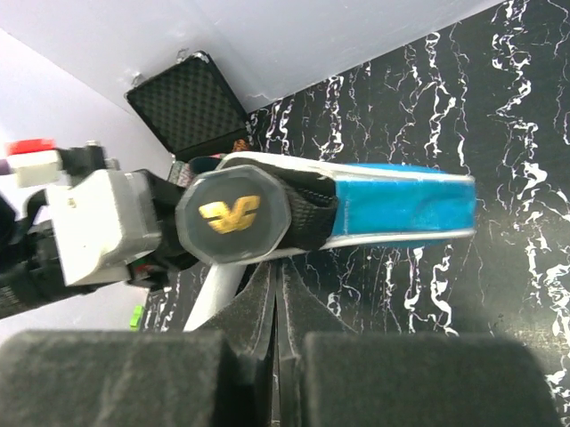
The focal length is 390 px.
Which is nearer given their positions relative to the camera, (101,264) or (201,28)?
(101,264)

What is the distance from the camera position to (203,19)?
2.603ft

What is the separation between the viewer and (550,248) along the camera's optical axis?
476 millimetres

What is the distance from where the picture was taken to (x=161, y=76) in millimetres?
890

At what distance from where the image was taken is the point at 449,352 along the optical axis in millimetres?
33

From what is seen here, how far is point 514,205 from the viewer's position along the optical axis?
52.3 cm

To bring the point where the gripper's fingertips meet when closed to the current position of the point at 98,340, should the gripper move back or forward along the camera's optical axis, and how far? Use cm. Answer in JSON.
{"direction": "back", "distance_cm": 11.6}

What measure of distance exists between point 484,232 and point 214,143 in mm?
672

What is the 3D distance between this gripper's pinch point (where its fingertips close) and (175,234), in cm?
12.0

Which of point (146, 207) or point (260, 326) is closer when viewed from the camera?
point (260, 326)

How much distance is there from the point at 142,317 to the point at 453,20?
933 millimetres

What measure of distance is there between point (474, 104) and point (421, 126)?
8.7cm

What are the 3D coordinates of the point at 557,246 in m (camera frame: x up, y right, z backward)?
(-0.041, 0.336, -0.473)

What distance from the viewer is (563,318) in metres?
0.440

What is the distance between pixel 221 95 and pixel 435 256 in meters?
0.582

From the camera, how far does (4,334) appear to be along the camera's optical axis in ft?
2.474

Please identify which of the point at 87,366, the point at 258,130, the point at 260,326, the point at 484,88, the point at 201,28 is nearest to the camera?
the point at 87,366

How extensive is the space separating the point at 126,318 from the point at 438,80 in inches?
35.00

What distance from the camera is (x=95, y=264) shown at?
0.571ft

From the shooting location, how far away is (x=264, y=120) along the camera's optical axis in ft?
3.142

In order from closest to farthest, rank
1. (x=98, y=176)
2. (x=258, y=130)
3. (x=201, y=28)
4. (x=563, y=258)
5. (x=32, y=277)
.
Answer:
(x=98, y=176) < (x=32, y=277) < (x=563, y=258) < (x=201, y=28) < (x=258, y=130)

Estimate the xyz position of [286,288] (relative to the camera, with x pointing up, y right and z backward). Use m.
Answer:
(-0.021, 0.000, -0.109)

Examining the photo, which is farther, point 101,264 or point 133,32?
point 133,32

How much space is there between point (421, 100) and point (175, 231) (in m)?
0.585

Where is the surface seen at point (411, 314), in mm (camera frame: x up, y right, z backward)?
(-144, 179, -547)

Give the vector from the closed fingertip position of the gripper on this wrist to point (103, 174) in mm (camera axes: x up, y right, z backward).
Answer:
(39, -80, -27)

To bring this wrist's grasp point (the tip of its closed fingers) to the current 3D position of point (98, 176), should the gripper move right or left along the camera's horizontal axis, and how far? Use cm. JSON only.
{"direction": "left", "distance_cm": 8.3}
